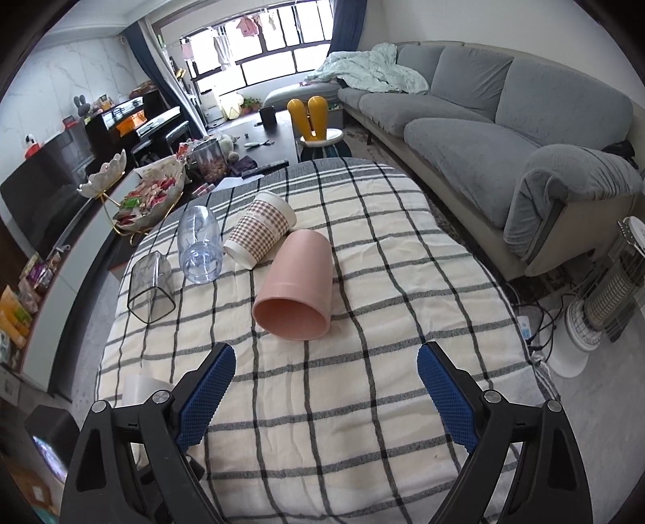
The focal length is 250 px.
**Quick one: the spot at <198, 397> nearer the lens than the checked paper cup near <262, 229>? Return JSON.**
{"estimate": true}

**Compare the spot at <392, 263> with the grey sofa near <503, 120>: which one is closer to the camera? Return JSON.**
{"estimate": "spot at <392, 263>"}

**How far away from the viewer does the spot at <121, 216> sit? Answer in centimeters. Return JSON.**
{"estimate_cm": 56.1}

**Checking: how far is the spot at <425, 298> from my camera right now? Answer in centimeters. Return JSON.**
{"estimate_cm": 26.0}

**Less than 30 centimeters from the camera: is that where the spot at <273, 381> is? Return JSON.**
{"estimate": true}

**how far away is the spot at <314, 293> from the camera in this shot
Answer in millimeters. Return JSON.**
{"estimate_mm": 215}

